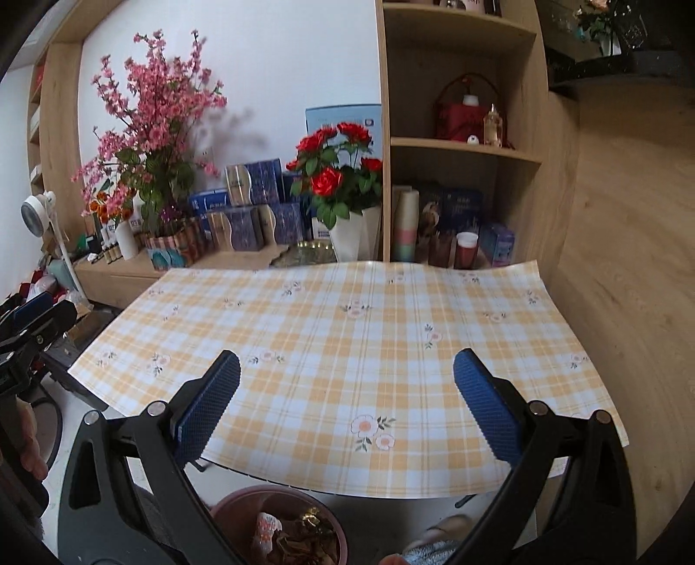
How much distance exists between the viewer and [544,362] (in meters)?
0.40

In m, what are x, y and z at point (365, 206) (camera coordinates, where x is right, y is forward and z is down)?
(0.044, 0.685, -0.189)

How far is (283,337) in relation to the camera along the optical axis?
0.52 metres

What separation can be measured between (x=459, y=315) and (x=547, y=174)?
1.487 ft

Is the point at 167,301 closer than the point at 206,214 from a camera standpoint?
Yes

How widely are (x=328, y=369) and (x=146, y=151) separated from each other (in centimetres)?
111.6

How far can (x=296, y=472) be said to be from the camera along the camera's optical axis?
280mm

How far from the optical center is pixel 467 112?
25.41 inches

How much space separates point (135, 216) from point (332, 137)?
1.21 meters

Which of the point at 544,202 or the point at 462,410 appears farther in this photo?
the point at 544,202

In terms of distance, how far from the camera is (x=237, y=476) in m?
0.64

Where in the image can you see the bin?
(230, 506)

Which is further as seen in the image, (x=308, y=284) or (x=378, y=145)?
(x=378, y=145)

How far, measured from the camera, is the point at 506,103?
624 mm

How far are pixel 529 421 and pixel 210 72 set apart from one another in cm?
139.0

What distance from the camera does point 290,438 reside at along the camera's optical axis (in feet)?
1.07

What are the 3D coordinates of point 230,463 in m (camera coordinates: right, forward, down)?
(-0.165, 0.283, 0.258)

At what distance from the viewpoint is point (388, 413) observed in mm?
361
